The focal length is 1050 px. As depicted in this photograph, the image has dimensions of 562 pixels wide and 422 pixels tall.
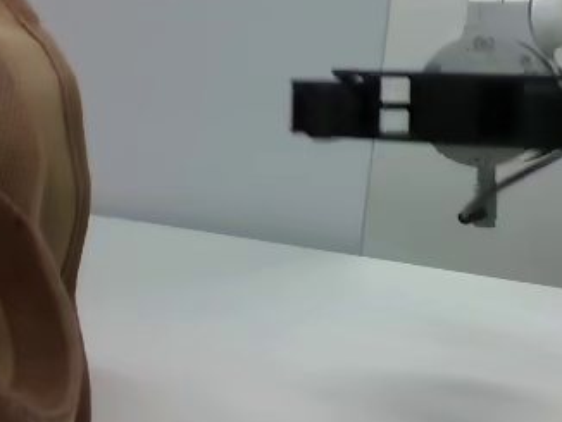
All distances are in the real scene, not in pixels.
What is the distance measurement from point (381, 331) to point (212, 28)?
354 millimetres

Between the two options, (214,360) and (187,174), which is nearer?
(214,360)

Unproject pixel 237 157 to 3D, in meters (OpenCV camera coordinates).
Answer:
(-0.038, -0.046, 0.909)

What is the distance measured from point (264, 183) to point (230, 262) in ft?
0.45

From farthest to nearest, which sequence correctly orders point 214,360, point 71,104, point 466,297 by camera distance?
point 466,297
point 214,360
point 71,104

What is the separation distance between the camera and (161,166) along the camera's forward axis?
923 millimetres

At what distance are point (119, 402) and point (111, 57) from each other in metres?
0.47

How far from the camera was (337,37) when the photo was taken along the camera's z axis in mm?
878

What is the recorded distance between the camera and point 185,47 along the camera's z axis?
2.970 feet

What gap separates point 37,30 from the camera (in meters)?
0.37

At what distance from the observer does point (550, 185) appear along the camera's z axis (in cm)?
265.9

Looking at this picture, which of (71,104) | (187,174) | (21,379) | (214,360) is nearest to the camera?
(21,379)

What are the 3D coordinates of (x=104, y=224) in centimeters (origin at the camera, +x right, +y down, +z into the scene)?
(-14.8, 1.2, 87.2)

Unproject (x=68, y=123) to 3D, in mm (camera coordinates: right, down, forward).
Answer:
(-73, -30, 358)

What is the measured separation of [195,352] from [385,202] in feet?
7.06

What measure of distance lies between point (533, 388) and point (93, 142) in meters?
0.49

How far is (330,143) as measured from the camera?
891 millimetres

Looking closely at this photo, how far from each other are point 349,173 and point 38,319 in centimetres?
59.9

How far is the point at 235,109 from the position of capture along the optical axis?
2.964 feet

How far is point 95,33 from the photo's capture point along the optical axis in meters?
0.92

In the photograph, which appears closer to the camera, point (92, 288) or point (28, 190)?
point (28, 190)

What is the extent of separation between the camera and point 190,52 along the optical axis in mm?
905

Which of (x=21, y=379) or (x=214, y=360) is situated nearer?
(x=21, y=379)
